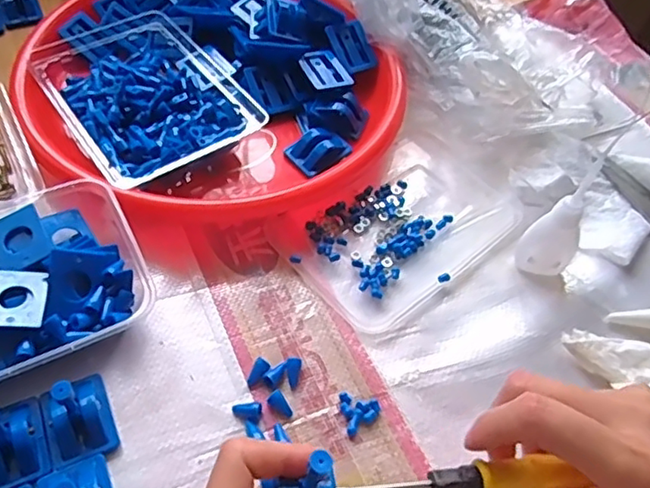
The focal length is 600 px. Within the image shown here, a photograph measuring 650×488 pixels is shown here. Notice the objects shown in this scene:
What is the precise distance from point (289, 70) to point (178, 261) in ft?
0.60

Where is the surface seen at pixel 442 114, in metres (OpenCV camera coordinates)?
(0.096, -0.106, 0.490)

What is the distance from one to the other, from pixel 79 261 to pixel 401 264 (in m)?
0.21

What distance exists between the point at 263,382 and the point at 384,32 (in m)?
0.29

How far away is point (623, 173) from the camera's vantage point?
48.0cm

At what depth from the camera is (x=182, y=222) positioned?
1.351 feet

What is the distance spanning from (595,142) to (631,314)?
166 mm

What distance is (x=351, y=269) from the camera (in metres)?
0.40

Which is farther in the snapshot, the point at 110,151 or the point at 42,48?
the point at 42,48

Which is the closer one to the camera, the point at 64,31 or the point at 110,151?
the point at 110,151

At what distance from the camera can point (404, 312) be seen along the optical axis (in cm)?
39.1

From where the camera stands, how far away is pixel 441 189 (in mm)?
458

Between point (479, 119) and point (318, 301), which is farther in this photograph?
point (479, 119)

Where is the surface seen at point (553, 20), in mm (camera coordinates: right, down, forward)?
(231, -227, 607)

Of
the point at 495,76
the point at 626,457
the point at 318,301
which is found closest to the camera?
the point at 626,457

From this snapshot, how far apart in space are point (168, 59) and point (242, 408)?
11.93 inches

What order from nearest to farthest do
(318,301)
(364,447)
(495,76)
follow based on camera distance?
(364,447), (318,301), (495,76)

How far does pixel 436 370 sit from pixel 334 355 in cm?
6.2

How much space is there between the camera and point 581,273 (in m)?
0.42

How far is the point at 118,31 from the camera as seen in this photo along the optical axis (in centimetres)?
50.0

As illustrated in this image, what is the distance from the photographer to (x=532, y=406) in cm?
24.8

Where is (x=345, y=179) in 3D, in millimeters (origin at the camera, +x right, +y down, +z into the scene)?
(15, -47, 436)

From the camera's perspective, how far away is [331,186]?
0.43m
